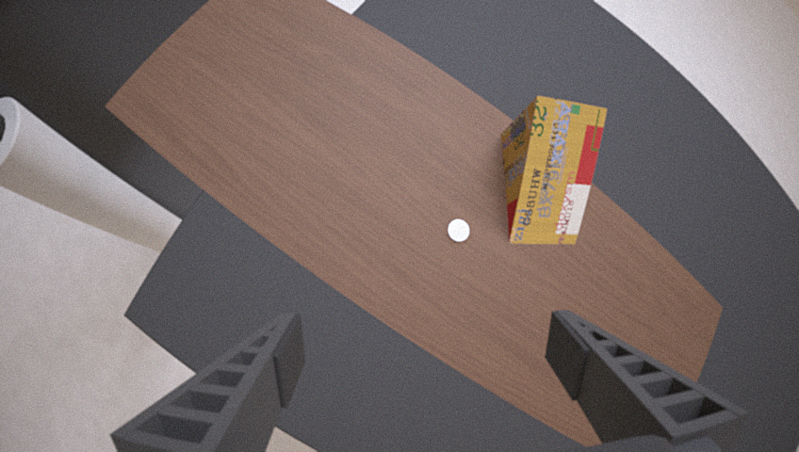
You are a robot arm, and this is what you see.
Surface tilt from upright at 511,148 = 0 deg
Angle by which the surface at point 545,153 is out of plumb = 54 deg
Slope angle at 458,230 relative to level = 0 deg
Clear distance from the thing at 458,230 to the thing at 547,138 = 3.8 cm
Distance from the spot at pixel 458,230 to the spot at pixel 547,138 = 10.8 cm
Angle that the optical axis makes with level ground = 75 deg
